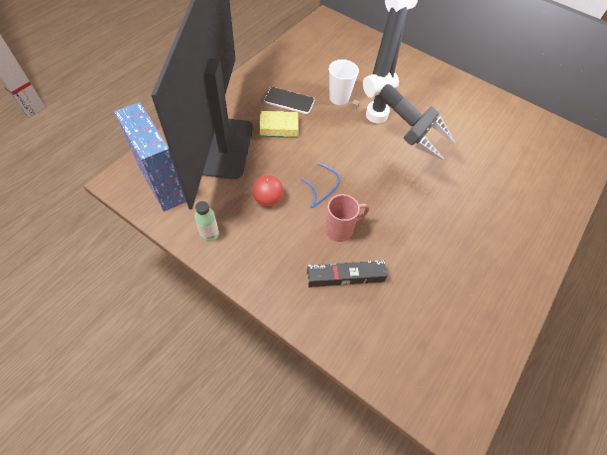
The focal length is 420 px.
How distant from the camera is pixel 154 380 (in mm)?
1484

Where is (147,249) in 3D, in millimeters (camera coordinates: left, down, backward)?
(648, 90, -1749)

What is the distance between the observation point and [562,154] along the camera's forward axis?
127.1 centimetres

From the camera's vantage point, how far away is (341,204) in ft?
3.480

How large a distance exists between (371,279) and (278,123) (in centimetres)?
54.0

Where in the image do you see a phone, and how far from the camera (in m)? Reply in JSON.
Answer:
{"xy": [290, 100], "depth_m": 1.323}

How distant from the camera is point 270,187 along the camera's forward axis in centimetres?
106.4

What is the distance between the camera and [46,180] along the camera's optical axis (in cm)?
190.3

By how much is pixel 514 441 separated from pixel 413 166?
101.8 cm

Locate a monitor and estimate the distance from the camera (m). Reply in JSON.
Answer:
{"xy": [201, 96], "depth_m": 0.972}

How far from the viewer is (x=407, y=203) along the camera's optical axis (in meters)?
1.148

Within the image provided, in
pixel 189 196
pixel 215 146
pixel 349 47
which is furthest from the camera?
pixel 349 47

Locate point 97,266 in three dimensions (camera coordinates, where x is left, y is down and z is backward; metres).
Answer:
(0.830, 0.156, -1.699)

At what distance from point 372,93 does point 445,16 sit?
53.1 cm

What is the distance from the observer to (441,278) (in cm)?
103.6

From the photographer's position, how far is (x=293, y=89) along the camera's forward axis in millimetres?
1362

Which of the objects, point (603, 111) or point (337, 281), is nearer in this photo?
point (337, 281)

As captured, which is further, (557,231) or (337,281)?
(557,231)

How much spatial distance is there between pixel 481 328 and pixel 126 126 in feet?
3.088

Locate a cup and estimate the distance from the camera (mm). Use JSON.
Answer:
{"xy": [341, 85], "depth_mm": 1258}
